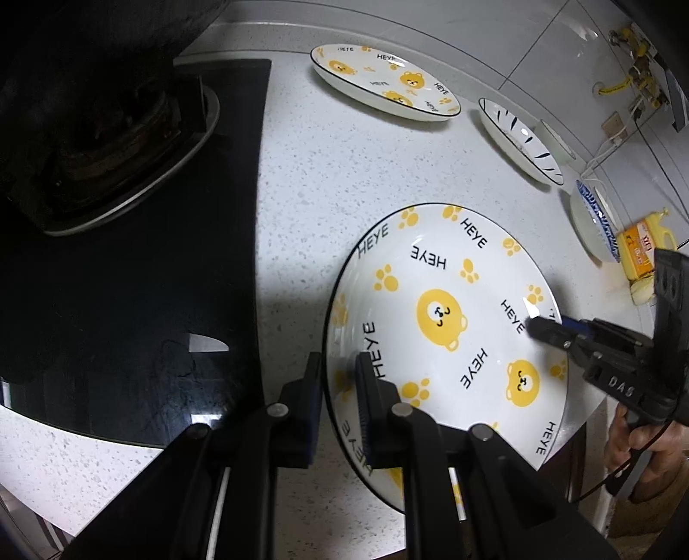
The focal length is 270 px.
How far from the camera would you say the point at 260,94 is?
205mm

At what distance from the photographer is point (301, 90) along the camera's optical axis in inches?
8.89

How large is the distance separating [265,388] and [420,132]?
0.948 feet

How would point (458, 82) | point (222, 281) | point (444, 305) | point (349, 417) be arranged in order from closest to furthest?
point (349, 417)
point (222, 281)
point (444, 305)
point (458, 82)

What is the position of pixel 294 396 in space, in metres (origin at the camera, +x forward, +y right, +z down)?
(0.086, -0.016, 0.038)

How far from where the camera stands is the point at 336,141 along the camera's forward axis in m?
0.20

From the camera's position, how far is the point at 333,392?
0.368ft

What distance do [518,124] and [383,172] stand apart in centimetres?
41.7

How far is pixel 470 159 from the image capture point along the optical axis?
26.2cm

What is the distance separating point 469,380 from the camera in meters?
0.15

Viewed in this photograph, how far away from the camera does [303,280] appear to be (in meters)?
0.15

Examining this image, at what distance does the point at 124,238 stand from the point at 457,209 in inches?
9.07

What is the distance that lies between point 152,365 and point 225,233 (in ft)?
0.29

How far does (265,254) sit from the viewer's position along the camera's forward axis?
0.497 feet

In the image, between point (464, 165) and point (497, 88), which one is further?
point (497, 88)

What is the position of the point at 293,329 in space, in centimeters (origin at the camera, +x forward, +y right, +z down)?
(14.1, -2.5, 2.3)

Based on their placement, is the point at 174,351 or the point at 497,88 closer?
the point at 174,351

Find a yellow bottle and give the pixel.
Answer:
[644, 250]
